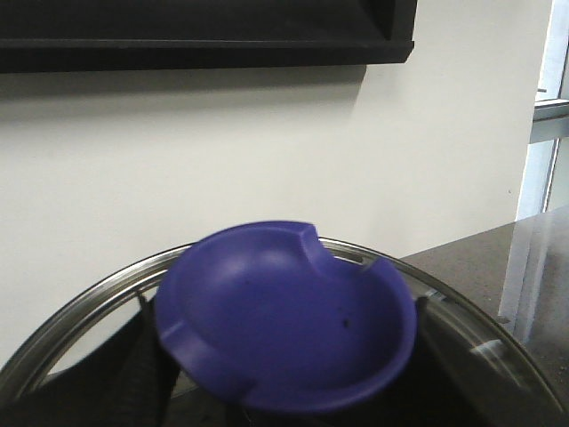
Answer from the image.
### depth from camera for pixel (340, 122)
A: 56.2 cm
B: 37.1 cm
A: 56.2 cm

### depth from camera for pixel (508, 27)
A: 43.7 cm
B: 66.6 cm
B: 66.6 cm

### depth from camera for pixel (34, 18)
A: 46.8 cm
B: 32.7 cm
B: 32.7 cm

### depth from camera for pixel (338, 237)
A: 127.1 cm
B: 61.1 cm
B: 61.1 cm

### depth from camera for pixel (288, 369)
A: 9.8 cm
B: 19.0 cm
A: 9.8 cm

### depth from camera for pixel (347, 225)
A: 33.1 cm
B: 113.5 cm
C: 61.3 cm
C: 61.3 cm

